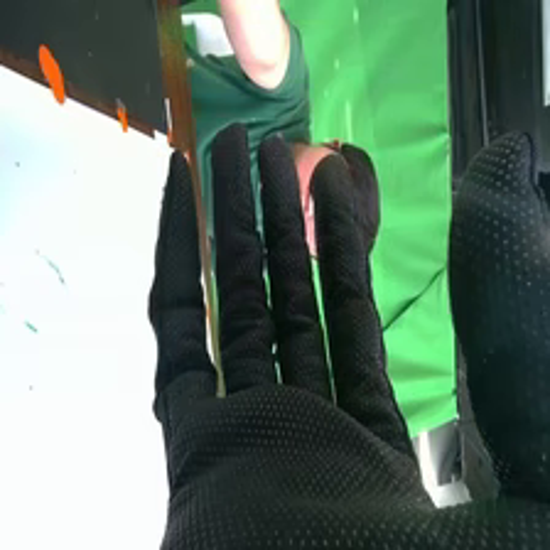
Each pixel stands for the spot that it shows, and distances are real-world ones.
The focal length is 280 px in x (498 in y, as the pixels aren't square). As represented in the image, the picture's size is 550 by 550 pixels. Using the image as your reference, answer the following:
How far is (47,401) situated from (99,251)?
0.081 meters

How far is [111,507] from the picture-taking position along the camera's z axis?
219 mm

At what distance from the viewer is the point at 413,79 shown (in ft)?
4.752

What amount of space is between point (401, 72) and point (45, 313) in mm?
1608

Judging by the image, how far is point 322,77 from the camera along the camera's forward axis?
1400 mm

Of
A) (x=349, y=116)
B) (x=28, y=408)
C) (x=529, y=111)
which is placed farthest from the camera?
(x=529, y=111)

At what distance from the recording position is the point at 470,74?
8.931ft

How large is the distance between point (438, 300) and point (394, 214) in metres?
0.353

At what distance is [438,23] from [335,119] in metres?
0.603

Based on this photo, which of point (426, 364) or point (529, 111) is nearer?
point (426, 364)

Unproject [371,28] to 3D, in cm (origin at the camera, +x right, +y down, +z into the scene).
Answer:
(47.5, -69.5, 138.9)

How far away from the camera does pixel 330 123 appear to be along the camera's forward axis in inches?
56.66

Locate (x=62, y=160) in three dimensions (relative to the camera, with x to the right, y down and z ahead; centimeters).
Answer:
(-16.0, -4.7, 20.5)

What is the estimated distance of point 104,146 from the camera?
0.834 ft

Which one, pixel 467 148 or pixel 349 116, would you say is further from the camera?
pixel 467 148

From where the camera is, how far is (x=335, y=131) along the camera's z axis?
1.447 metres

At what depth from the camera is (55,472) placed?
179 millimetres

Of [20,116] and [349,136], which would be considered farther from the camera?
[349,136]

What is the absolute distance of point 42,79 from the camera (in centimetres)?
19.5

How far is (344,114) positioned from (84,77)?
4.467ft

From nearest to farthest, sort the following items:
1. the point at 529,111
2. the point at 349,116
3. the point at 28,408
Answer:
the point at 28,408 → the point at 349,116 → the point at 529,111

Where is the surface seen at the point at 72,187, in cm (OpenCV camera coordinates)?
(-15.8, -3.7, 21.2)

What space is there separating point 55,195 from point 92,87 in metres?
0.080
